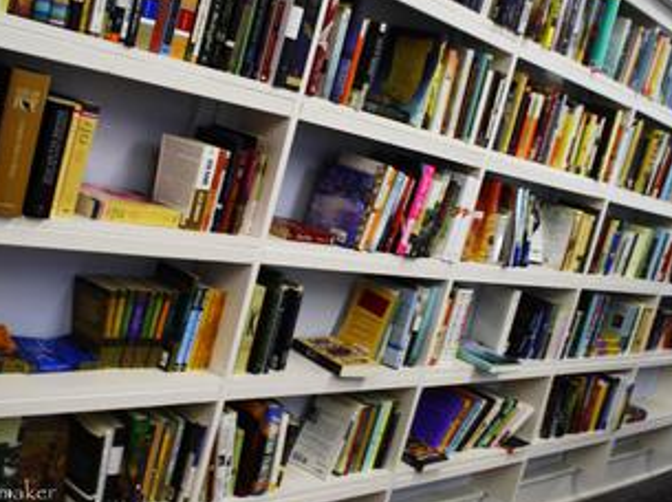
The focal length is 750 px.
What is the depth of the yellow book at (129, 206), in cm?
184.0
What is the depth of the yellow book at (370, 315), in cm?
269.5
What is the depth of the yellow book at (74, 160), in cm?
167.6
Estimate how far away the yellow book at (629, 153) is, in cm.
347.7
